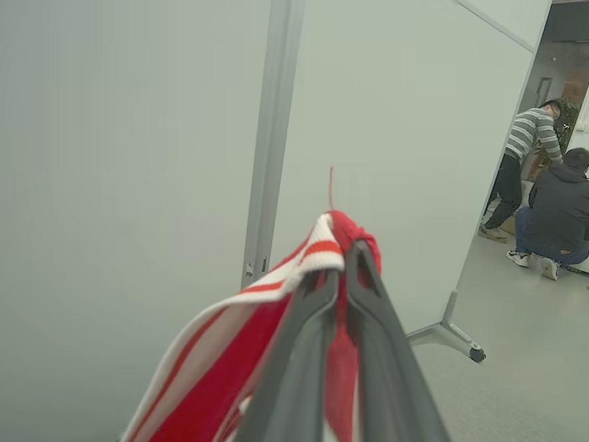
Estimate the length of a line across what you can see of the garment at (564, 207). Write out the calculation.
Physical size ≈ 63.1 cm
Edge pixels: (560, 249), (569, 166)
Size in pixels = √((569 - 560)² + (249 - 166)²) = 83 px
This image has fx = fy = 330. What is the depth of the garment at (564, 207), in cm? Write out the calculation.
Distance = focal length · physical size / size in pixels = 330 · 63.1 / 83 = 250.9 cm
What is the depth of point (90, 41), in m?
0.483
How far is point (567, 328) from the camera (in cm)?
188.8
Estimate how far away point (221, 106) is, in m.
0.632
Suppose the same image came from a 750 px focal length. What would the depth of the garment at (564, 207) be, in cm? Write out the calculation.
Distance = focal length · physical size / size in pixels = 750 · 63.1 / 83 = 570.2 cm
